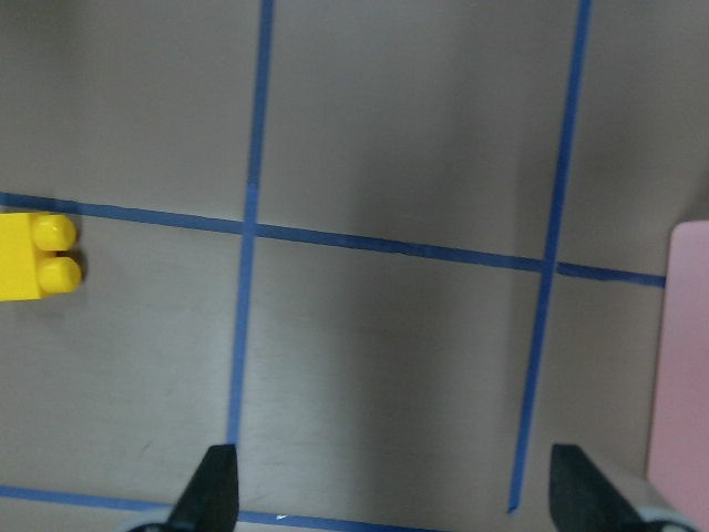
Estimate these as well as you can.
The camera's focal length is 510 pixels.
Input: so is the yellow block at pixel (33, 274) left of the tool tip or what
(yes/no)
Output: yes
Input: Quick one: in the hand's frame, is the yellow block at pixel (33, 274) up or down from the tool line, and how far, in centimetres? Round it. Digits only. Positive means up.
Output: 3
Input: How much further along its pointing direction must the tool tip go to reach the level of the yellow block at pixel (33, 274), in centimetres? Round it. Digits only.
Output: 21
